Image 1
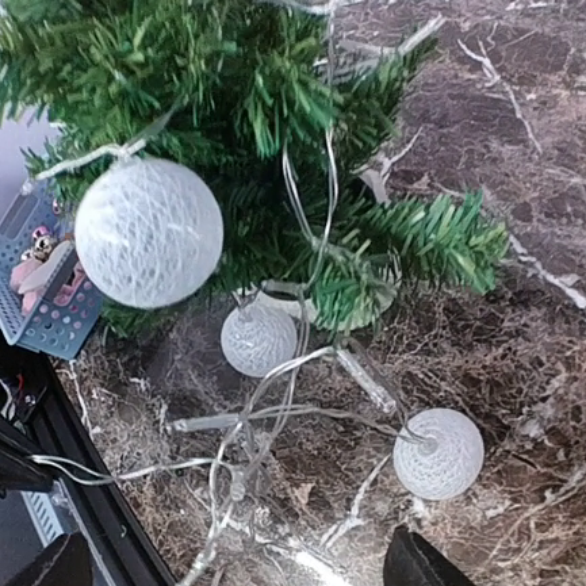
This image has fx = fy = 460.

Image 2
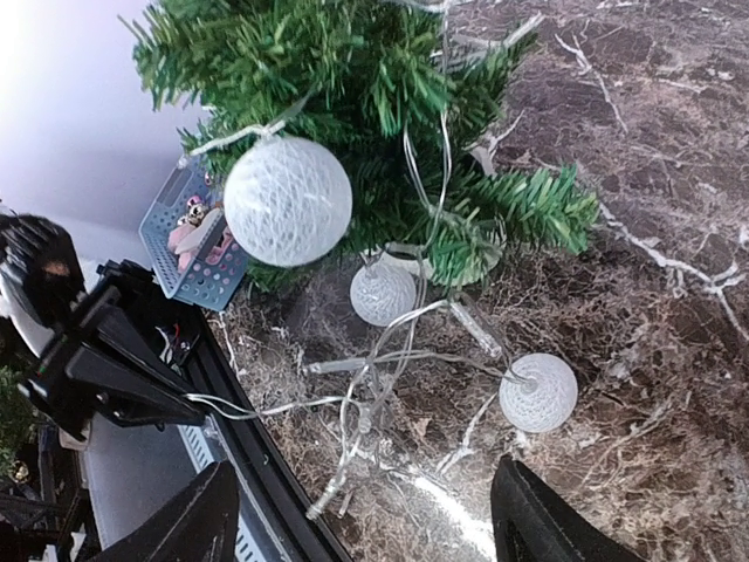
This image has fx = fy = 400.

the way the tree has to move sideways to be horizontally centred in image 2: right.
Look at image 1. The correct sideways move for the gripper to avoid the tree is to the right.
